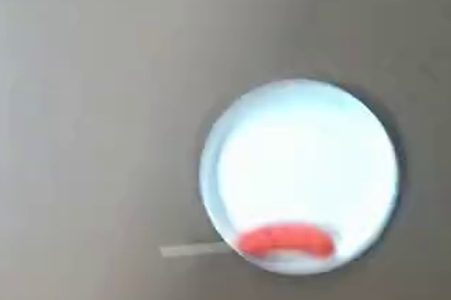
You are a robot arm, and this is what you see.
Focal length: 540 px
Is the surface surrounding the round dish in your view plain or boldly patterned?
Plain
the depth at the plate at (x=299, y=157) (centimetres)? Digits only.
53.2
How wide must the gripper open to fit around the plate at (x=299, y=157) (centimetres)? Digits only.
19.2
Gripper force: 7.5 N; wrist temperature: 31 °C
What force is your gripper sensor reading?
My gripper force reading is 7.5 N.
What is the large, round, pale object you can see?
It is a plate.
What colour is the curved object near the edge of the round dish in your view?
Red-orange
